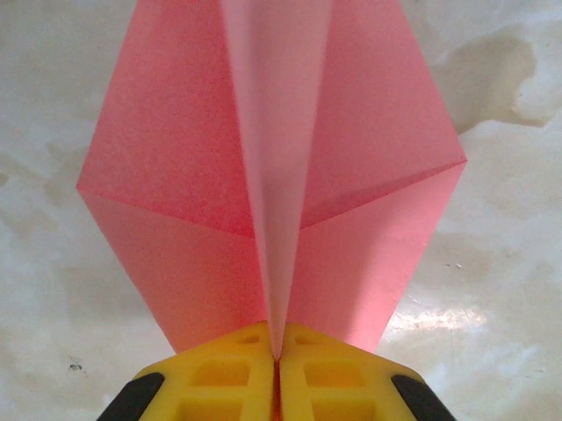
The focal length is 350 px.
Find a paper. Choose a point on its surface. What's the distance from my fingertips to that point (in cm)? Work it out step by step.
Where the fingertips would meet: at (278, 339), depth ≈ 9.4 cm
Paper: at (340, 131), depth ≈ 8.0 cm
Forward = object depth − fingertip depth = 8.0 − 9.4 = -1.4 cm
Right of the fingertips ≈ 1.4 cm
Down from the fingertips ≈ -5.3 cm
Total distance = √(forward² + right² + down²) = √((-1.4)² + 1.4² + (-5.3)²) = 5.7 cm
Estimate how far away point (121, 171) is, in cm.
7.9
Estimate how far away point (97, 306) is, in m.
0.114
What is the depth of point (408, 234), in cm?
8.7
